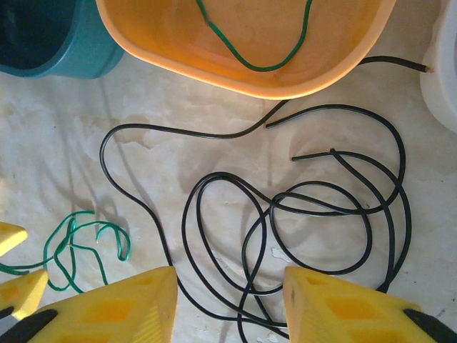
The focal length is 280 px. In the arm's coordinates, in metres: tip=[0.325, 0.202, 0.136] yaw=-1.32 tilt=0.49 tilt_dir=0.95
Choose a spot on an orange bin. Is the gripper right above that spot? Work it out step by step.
Orange bin: at (167, 33)
Going straight down, the gripper lands at: (282, 209)
Offset right in the picture ≈ -0.086 m
Offset up in the picture ≈ 0.131 m
Picture right, in the arm's axes = (cos(yaw), sin(yaw)) = (cos(-1.32), sin(-1.32)) = (0.248, -0.969)
Picture up, in the arm's axes = (-sin(yaw), cos(yaw)) = (0.969, 0.248)
Move = offset right · picture right + offset up · picture up = -0.086 · (0.248, -0.969) + 0.131 · (0.969, 0.248) = (0.106, 0.116) m
Target = tip + move = (0.325, 0.202) + (0.106, 0.116) = (0.431, 0.318) m
Distance to move = √(0.106² + 0.116²) = 0.157 m
Lined up (within 0.02 m)? 0.157 ≥ 0.02, so no
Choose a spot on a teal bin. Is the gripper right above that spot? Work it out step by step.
Teal bin: at (50, 37)
Going straight down, the gripper lands at: (282, 209)
Offset right in the picture ≈ -0.210 m
Offset up in the picture ≈ 0.148 m
Picture right, in the arm's axes = (cos(yaw), sin(yaw)) = (cos(-1.32), sin(-1.32)) = (0.248, -0.969)
Picture up, in the arm's axes = (-sin(yaw), cos(yaw)) = (0.969, 0.248)
Move = offset right · picture right + offset up · picture up = -0.210 · (0.248, -0.969) + 0.148 · (0.969, 0.248) = (0.091, 0.240) m
Target = tip + move = (0.325, 0.202) + (0.091, 0.240) = (0.416, 0.442) m
Distance to move = √(0.091² + 0.240²) = 0.257 m
Lined up (within 0.02 m)? 0.257 ≥ 0.02, so no
